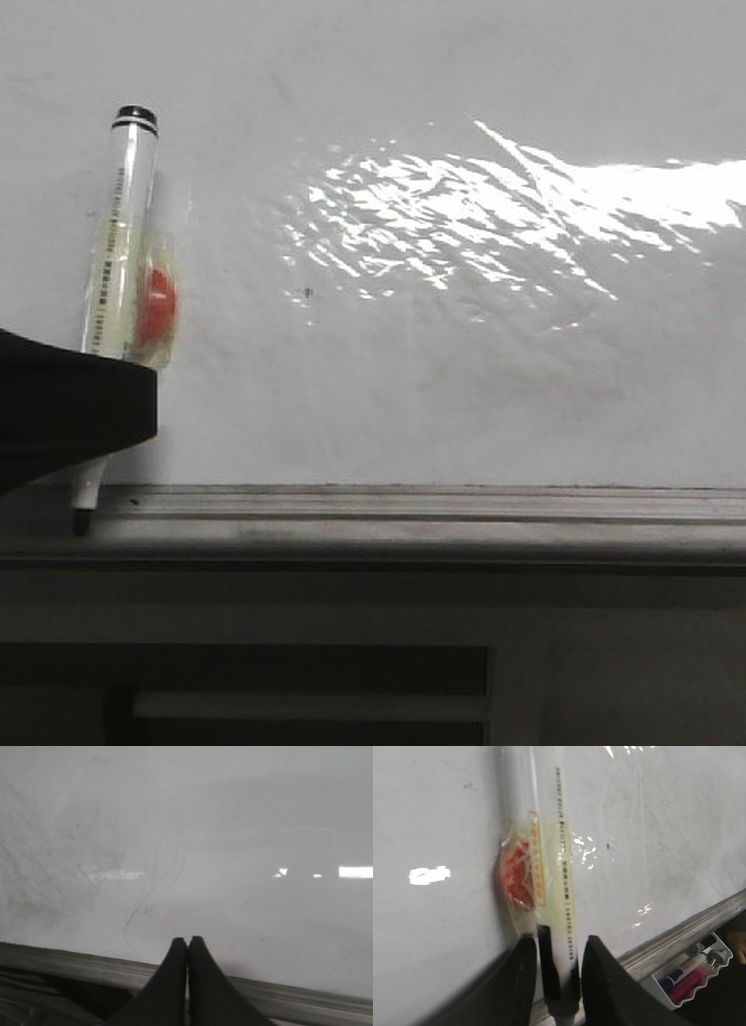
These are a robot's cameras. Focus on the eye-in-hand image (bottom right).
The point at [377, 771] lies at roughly 9.0 cm from the camera.
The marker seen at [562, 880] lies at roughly 10.5 cm from the camera.
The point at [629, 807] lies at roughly 17.4 cm from the camera.
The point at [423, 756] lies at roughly 9.8 cm from the camera.
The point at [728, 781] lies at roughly 27.4 cm from the camera.
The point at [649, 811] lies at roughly 18.9 cm from the camera.
